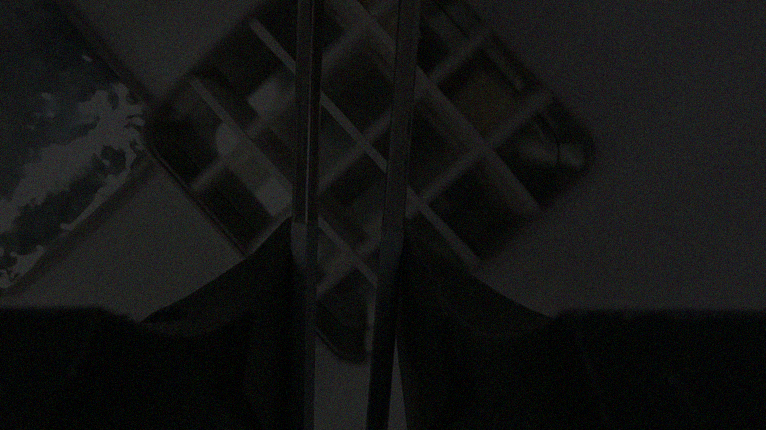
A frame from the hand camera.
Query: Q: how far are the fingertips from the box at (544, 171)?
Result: I estimate 18.0 cm.
